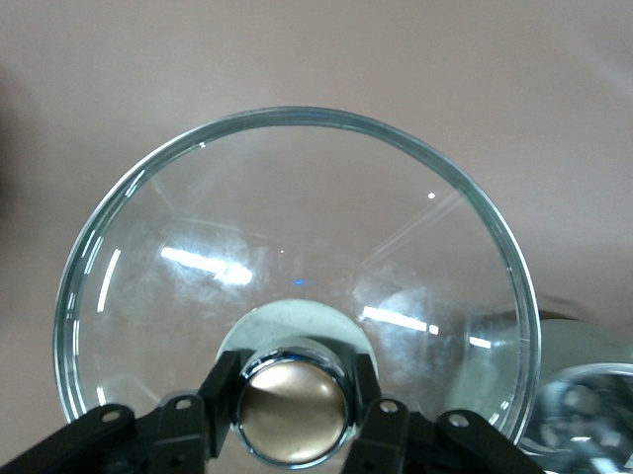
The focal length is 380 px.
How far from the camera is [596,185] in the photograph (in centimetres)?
45.3

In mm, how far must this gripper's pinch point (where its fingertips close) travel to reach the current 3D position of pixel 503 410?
113

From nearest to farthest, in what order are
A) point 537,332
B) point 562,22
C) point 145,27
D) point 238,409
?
point 238,409, point 537,332, point 562,22, point 145,27

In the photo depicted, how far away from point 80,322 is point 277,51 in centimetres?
39.3

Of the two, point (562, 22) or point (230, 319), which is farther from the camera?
point (562, 22)

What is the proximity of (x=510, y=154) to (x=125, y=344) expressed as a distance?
44.8 centimetres

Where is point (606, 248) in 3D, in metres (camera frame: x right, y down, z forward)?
(0.349, 0.009, 0.461)

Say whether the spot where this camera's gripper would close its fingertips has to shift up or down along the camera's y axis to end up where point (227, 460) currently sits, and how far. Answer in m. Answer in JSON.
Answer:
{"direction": "down", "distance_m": 0.069}

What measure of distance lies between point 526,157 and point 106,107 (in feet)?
1.740

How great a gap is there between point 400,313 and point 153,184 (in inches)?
7.18

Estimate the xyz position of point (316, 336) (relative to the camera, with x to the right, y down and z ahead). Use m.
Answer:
(-0.001, 0.039, 0.156)

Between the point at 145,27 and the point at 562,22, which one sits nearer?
the point at 562,22

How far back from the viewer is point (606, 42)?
1.425 ft

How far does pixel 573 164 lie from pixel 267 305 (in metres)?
0.452

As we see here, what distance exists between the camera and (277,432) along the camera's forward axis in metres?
0.133

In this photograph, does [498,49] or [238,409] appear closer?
[238,409]

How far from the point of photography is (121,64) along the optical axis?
483 mm

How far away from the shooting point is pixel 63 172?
507 mm

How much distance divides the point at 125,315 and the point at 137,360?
2.6cm

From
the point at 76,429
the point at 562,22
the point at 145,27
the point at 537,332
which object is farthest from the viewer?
the point at 145,27

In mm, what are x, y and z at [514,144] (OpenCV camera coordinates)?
(234, -116, 456)

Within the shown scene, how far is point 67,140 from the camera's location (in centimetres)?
50.2

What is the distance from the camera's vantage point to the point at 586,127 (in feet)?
1.465

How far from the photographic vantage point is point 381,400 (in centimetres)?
11.9

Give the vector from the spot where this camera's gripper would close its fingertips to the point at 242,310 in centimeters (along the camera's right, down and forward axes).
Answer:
(-3.6, -2.0, 6.9)

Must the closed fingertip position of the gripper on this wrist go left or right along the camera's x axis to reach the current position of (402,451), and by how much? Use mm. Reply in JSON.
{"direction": "right", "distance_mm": 30}

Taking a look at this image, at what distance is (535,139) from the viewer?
0.453 m
